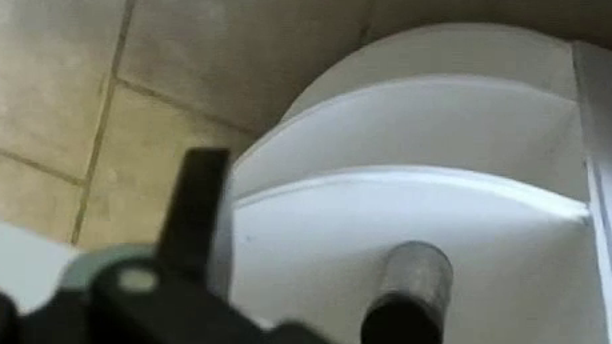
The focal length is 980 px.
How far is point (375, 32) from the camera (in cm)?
115.9
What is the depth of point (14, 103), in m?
1.290
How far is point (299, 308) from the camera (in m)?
0.623
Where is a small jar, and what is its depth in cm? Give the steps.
Pixel: (414, 303)
Opposite edges: (377, 294), (445, 318)
Size in the image = √((445 − 377)² + (318 − 294)²) = 72 px
True size ≈ 3.9 cm
Distance = focal length × true size ÷ size in the image = 980 × 3.9 ÷ 72 = 53.1 cm
